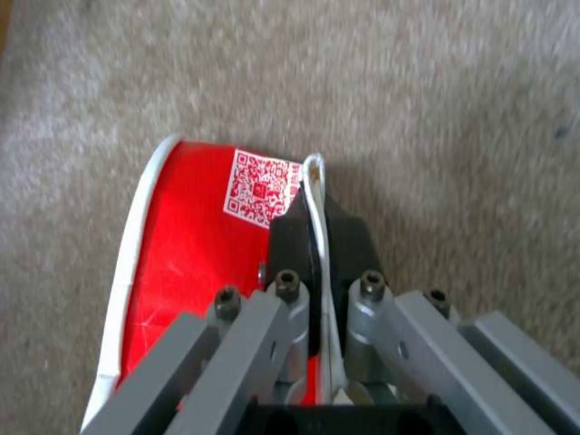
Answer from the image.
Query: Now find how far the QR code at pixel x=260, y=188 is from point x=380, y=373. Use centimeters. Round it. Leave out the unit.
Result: 8
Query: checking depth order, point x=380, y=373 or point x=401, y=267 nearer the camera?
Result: point x=380, y=373
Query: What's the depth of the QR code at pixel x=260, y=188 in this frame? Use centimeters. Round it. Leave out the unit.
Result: 14
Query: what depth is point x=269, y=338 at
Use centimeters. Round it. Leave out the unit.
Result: 8
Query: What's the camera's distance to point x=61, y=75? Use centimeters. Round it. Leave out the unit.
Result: 22
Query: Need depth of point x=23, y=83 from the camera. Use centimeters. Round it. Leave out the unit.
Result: 23
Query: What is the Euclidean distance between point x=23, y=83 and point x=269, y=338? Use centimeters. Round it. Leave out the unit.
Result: 28
